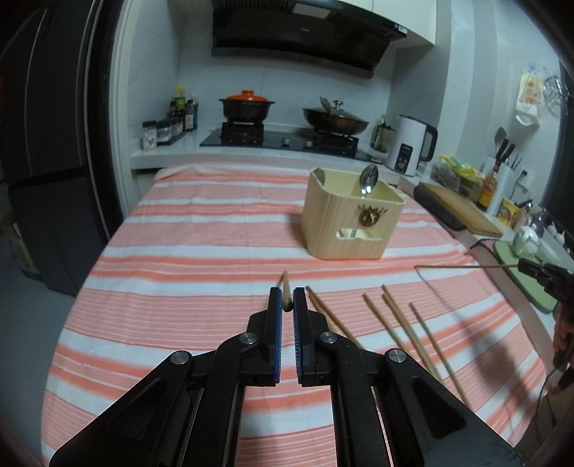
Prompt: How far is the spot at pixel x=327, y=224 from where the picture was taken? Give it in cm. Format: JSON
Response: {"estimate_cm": 34.8}

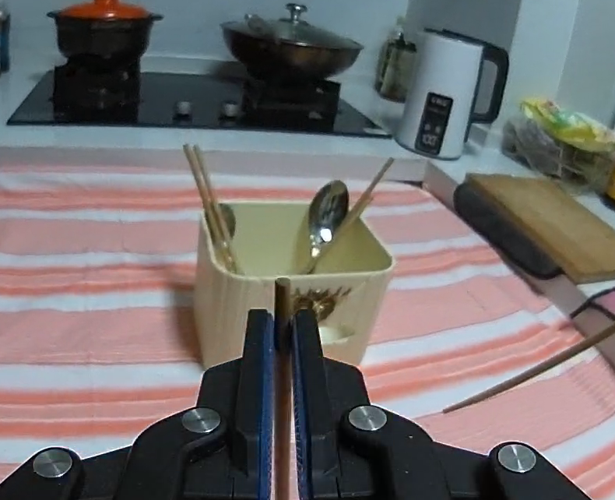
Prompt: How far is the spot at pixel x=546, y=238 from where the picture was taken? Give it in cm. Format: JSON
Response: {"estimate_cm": 63.2}

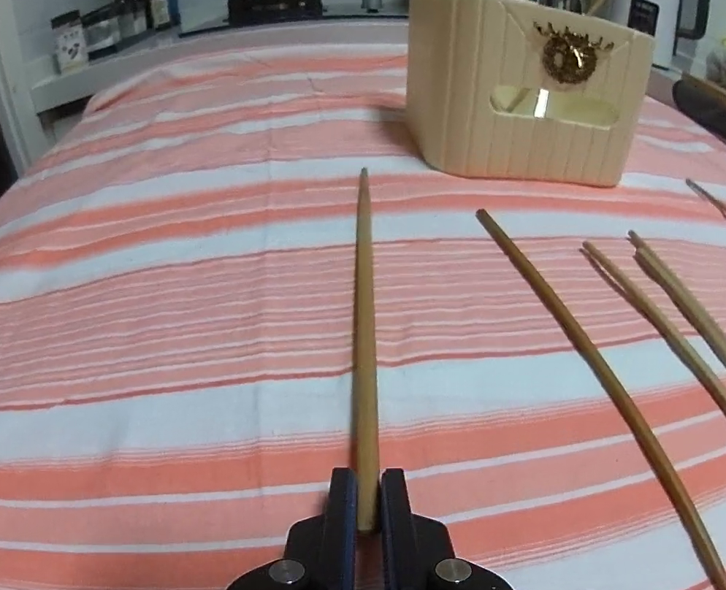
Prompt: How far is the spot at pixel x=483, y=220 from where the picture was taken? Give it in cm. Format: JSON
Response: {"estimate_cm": 24.5}

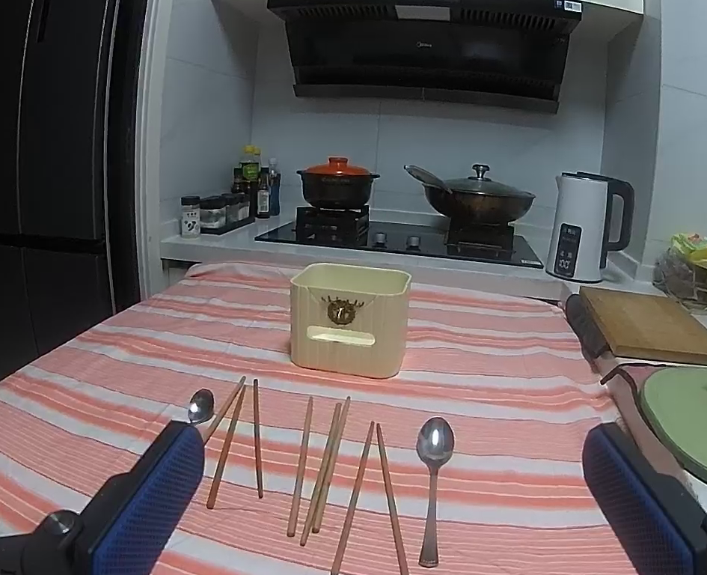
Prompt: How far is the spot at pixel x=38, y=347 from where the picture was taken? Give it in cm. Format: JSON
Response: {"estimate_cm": 136.3}

